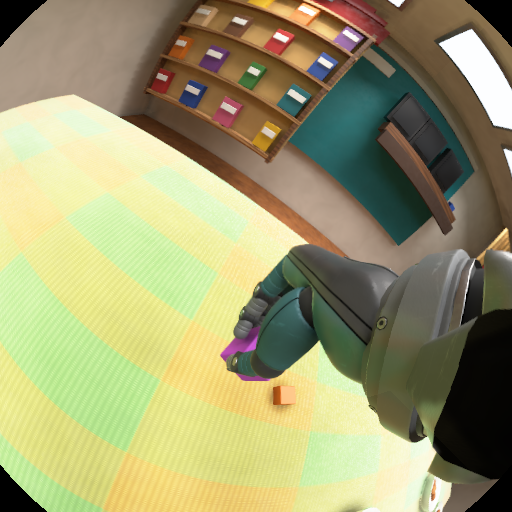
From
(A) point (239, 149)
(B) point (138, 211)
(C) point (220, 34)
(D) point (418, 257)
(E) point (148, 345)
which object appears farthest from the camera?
(D) point (418, 257)

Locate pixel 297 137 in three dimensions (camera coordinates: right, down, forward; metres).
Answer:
(0.577, -1.647, 2.388)

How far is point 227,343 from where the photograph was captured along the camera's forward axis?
0.344m

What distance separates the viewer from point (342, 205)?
2.882 m

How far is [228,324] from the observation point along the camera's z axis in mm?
371

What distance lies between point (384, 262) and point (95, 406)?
4.083 metres

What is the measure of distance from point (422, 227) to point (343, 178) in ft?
5.842

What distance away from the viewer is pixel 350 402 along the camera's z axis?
39.3 cm

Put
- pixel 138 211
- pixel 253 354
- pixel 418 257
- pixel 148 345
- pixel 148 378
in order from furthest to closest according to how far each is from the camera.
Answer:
1. pixel 418 257
2. pixel 138 211
3. pixel 148 345
4. pixel 148 378
5. pixel 253 354

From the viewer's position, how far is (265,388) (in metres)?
0.320

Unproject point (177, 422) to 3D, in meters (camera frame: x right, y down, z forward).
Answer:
(-0.116, 0.246, 0.205)

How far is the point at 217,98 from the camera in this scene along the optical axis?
71.78 inches

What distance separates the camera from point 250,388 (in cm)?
30.6

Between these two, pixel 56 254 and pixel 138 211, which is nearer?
pixel 56 254

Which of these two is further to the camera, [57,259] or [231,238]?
[231,238]

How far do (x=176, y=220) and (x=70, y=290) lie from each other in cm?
29.9

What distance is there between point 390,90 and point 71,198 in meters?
3.329

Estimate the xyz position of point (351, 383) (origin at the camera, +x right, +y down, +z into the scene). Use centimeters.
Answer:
(27.2, 36.3, 44.0)

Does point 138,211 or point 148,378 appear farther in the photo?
point 138,211

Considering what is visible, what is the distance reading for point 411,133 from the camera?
1.639m

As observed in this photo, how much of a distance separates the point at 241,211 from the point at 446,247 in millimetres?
4282

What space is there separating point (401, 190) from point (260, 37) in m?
2.842

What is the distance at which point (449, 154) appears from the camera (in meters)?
1.566
